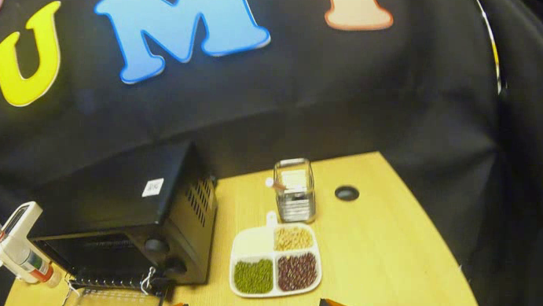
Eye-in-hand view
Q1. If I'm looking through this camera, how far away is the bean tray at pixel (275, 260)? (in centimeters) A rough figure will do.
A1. 40 centimetres

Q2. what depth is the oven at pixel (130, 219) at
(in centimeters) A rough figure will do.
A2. 29 centimetres

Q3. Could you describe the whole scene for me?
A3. A light wooden table stands in front of a black cloth backdrop with big colorful letters on it. On the table are a black toaster oven, a clear container and a white divided tray holding green, pale and dark red beans or grains. Part of a white object is visible at the left edge.

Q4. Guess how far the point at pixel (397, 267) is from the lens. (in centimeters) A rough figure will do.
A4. 35 centimetres

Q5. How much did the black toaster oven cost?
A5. I can't tell its price from the photo.

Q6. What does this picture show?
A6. It shows a wooden tabletop with a black toaster oven, a clear container and a white tray of sorted beans or grains, set against a black backdrop.

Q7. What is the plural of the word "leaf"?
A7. The plural of "leaf" is "leaves".

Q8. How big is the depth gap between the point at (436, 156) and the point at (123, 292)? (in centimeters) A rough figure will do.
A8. 23 centimetres

